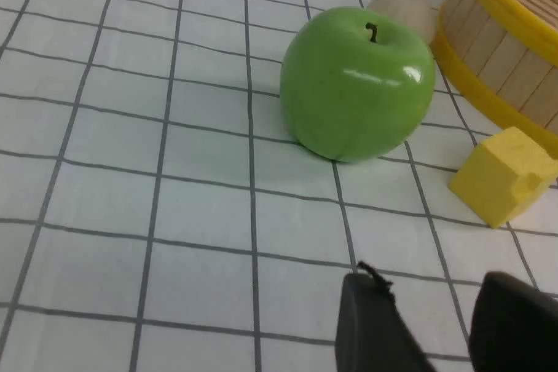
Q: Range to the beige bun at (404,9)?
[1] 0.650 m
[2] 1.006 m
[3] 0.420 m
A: 3
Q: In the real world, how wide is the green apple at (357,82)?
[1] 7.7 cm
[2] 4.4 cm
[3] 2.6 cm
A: 1
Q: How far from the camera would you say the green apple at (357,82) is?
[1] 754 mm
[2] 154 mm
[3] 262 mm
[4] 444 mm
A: 3
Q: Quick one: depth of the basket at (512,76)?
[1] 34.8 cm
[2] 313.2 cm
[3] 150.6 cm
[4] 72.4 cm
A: 1
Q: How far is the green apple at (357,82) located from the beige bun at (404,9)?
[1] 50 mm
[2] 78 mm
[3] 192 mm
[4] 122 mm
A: 3
